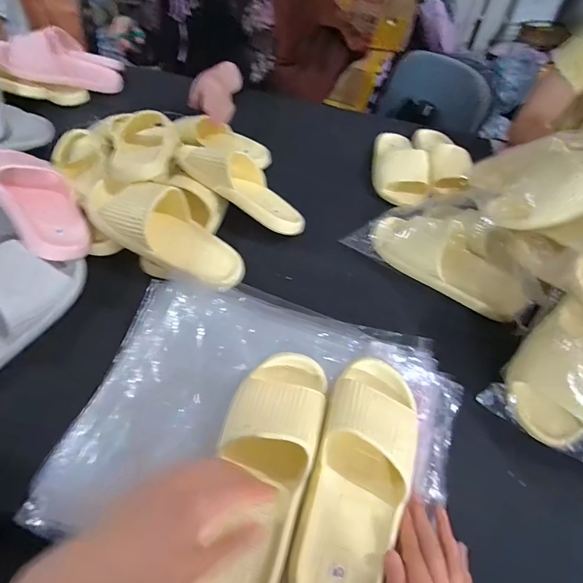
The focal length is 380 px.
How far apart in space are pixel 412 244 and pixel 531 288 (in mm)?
180

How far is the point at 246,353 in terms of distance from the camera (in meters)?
0.482

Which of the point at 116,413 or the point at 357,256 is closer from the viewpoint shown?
the point at 116,413

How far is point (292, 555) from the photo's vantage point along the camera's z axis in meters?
0.355

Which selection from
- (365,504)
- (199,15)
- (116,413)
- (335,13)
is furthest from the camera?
(335,13)

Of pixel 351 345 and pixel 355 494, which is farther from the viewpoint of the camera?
pixel 351 345

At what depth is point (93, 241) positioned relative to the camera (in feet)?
1.922

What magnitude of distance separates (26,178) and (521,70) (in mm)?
2207

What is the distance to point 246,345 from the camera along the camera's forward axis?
0.488 metres

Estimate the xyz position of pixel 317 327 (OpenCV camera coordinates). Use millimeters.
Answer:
(36, 49, 518)

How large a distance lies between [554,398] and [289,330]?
0.329 metres

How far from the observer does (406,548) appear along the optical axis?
35.8 cm

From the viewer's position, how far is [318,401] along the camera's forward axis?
424mm

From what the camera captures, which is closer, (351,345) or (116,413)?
(116,413)

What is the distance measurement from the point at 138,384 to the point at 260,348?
0.502 ft

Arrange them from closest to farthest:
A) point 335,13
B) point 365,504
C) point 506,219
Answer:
point 365,504, point 506,219, point 335,13

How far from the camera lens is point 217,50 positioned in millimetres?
1107

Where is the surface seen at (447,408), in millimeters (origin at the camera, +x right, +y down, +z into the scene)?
(190, 142, 460)

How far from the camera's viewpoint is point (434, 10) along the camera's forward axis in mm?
2247

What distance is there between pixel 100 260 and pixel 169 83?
108.7 cm

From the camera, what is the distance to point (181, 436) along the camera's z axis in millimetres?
429

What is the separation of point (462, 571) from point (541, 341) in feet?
0.897

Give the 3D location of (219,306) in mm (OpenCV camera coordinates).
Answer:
(-98, 21, 514)
